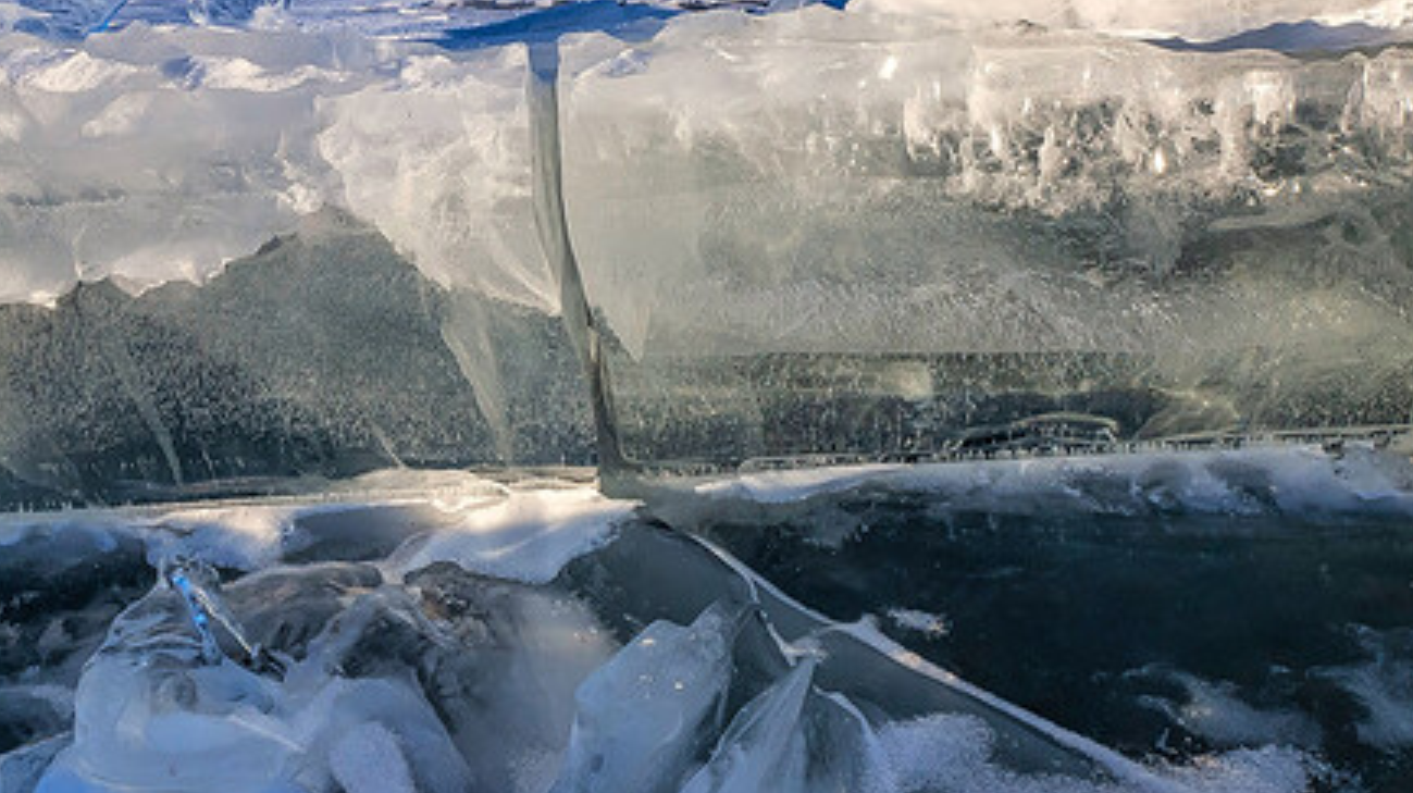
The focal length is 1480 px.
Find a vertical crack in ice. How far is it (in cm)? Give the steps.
Location: (569, 259)
Edge pixels: (533, 44), (615, 487)
Apparent size = √((615 - 533)² + (487 - 44)²) = 451 px
Actual size ≈ 43.3 cm
Depth = focal length × actual size / apparent size = 1480 × 43.3 / 451 = 142.1 cm
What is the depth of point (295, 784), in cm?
110.5
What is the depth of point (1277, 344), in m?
1.448
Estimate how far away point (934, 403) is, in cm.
145.8
